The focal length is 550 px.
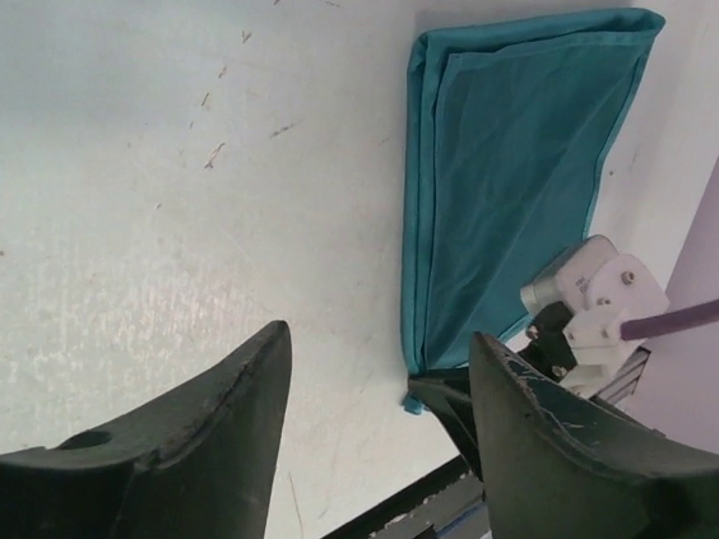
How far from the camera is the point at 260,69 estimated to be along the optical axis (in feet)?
0.67

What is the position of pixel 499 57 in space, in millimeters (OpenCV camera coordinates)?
(73, -110, 282)

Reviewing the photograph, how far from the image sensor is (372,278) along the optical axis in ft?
0.97

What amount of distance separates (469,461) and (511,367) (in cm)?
23.5

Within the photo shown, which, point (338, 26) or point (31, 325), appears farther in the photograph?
point (338, 26)

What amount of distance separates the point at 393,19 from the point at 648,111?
348 millimetres

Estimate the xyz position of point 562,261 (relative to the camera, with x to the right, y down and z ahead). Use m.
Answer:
(0.081, -0.003, 0.213)

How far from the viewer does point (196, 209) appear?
0.21 metres

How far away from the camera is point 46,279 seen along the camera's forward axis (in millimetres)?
179

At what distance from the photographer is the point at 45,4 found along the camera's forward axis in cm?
15.2

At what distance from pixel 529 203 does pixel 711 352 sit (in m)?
0.61

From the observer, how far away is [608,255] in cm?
21.6

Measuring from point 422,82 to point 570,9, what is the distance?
0.15m

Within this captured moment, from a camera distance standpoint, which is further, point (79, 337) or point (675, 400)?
point (675, 400)

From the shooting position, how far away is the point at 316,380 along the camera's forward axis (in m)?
0.29

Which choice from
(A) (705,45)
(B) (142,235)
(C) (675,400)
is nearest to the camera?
(B) (142,235)

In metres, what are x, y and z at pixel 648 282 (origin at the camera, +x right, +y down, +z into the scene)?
(0.118, 0.005, 0.218)

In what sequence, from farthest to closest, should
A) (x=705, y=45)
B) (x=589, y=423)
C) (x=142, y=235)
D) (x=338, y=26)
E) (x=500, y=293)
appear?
(x=705, y=45) → (x=500, y=293) → (x=338, y=26) → (x=142, y=235) → (x=589, y=423)

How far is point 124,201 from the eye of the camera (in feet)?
0.61

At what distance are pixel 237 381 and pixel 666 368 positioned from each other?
90.6cm

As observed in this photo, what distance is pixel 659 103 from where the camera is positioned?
49.5cm

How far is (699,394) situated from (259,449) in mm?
898

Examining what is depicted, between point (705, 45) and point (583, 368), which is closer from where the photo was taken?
point (583, 368)
